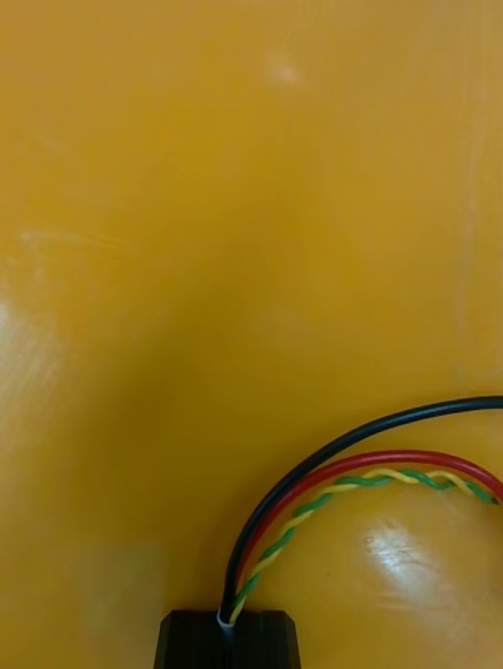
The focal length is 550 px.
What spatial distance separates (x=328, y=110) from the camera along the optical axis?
0.07 m

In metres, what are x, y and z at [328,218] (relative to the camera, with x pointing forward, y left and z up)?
(0.074, -0.010, 0.015)

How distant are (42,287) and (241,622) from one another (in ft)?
0.22

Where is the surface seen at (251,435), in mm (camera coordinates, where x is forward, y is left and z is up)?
(85, 0, -16)

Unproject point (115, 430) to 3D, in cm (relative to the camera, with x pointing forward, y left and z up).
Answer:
(8.3, 2.1, -1.5)

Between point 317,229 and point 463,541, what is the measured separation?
6.0cm

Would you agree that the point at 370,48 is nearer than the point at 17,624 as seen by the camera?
Yes

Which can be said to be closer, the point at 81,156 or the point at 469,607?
the point at 81,156

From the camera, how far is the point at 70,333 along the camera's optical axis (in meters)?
0.08

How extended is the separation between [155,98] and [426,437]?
0.06 m

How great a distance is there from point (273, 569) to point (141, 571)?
0.076 feet

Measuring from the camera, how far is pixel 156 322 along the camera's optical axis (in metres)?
0.08

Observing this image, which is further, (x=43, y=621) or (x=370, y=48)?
(x=43, y=621)

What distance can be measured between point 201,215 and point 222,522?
5.1 cm

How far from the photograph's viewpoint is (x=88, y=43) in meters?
0.07

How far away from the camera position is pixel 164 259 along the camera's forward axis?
75 mm

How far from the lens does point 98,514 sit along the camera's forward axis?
0.290ft

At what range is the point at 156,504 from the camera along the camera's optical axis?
3.47 inches

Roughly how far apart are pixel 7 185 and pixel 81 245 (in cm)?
1.2

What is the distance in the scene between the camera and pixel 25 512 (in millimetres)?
88

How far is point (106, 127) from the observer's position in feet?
0.23
